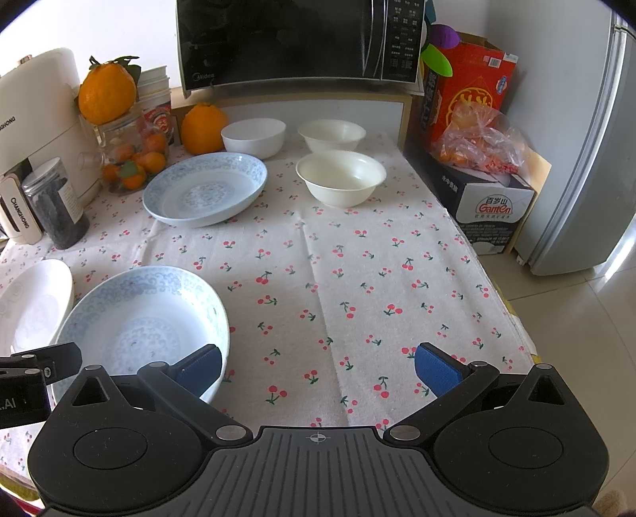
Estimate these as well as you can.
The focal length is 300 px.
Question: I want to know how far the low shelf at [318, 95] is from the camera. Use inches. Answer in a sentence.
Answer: Along the camera's viewing axis, the low shelf at [318, 95] is 20.6 inches out.

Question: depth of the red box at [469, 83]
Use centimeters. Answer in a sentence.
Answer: In this image, the depth of the red box at [469, 83] is roughly 56.7 centimeters.

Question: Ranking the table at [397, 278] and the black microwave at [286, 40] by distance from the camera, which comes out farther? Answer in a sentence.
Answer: Of the pair the table at [397, 278] and the black microwave at [286, 40], the one farther out is the black microwave.

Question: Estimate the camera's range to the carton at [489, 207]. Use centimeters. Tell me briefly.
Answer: The carton at [489, 207] is at a depth of 65.3 centimeters.

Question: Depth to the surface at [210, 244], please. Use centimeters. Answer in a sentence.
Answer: The distance from the camera to the surface at [210, 244] is 32.0 centimeters.

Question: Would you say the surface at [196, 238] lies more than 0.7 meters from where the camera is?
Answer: no

